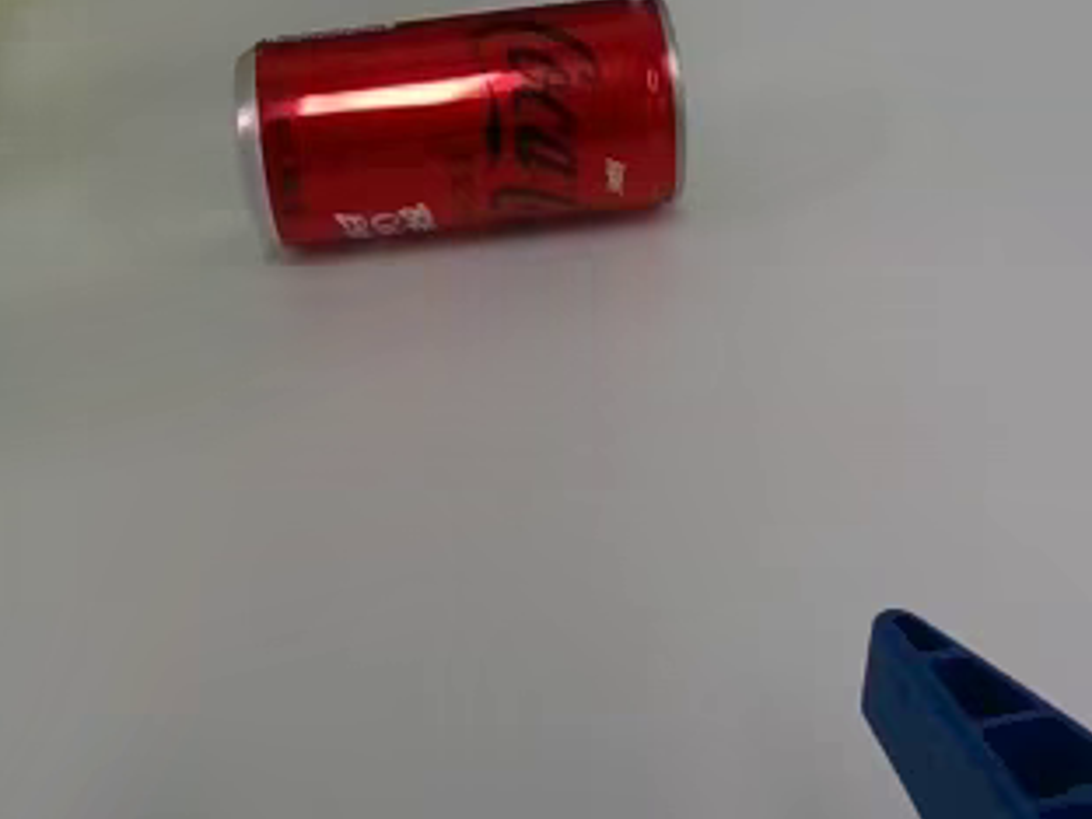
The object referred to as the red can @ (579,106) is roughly 10.3 cm long.
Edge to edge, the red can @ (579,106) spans 5.2 cm.
